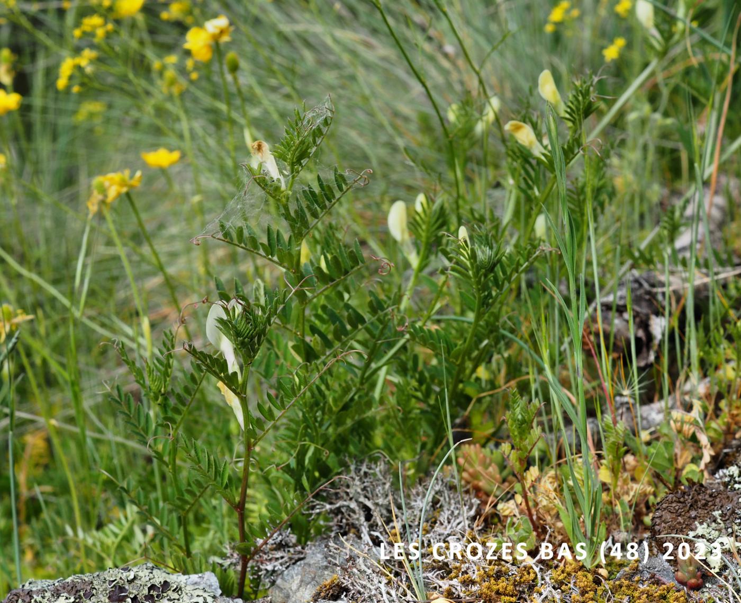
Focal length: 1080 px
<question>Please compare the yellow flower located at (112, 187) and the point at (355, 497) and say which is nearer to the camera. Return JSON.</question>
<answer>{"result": "point at (355, 497)"}</answer>
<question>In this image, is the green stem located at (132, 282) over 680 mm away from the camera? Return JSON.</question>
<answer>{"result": false}</answer>
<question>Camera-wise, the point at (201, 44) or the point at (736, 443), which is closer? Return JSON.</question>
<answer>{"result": "point at (736, 443)"}</answer>
